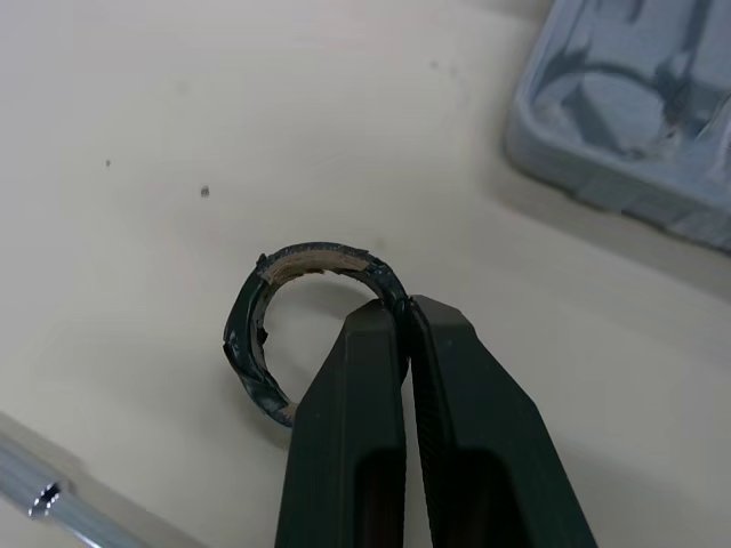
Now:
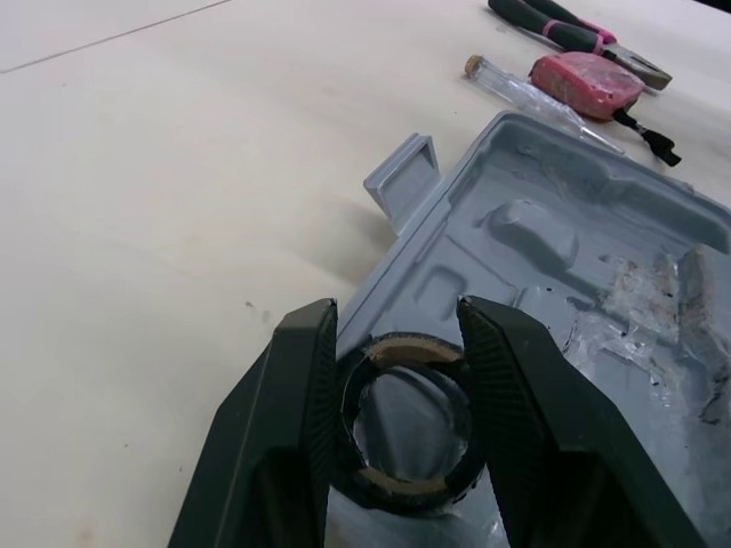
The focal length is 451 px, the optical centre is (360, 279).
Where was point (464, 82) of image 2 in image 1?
out of view
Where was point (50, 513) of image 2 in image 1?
[385, 236]
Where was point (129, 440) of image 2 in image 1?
[415, 184]
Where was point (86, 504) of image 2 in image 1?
[406, 228]
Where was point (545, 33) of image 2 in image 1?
out of view
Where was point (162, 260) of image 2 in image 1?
[369, 52]
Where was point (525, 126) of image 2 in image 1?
out of view
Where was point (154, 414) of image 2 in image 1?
[425, 164]
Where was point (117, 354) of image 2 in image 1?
[373, 129]
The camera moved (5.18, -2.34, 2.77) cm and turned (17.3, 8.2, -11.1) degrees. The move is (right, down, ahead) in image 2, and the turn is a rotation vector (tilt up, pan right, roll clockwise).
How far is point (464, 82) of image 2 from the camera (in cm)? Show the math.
In image 1: out of view, so can't triangulate
Depth by eye ≈ 25.6 cm
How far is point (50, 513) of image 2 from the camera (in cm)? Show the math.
In image 1: (385, 236)
Lens distortion: small
Without the rotation = (385, 236) rotated by (-17.3, -8.2, 11.1) degrees = (315, 372)
Shift in x = 315 − 50 = 265 px
Pixels from centre = 315 − 360 = -45 px
Depth = (focal length × move right − pixels from centre × move ahead) ÷ shift = (451 × 5.18 − (-45) × 2.77) ÷ 265 = (2336.18 − (-124.65)) ÷ 265 = 2460.83 ÷ 265 = 9.3 cm
